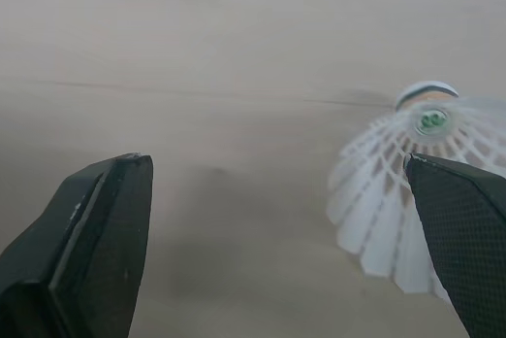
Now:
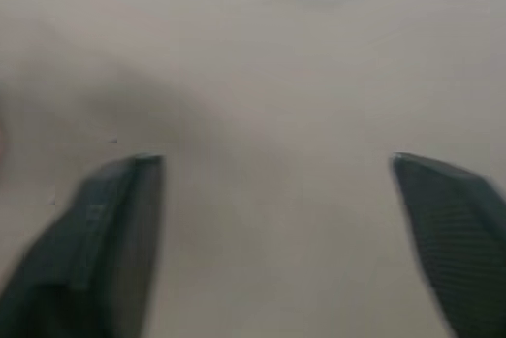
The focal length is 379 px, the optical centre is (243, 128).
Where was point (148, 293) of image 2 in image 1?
on the gripper
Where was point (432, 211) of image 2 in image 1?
on the gripper
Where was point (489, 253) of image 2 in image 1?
on the gripper
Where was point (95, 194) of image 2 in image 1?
on the gripper
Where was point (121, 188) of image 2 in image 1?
on the gripper
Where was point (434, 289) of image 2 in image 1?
on the gripper
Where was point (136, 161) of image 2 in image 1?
on the gripper
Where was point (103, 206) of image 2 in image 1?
on the gripper
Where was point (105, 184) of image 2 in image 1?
on the gripper
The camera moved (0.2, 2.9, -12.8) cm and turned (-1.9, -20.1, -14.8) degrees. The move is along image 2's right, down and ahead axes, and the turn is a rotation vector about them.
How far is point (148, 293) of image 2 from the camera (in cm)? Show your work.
Match in image 1: it moves with the camera, so can't triangulate
Depth ≈ 7.7 cm
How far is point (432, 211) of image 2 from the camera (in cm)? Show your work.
Match in image 1: it moves with the camera, so can't triangulate
Depth ≈ 8.3 cm
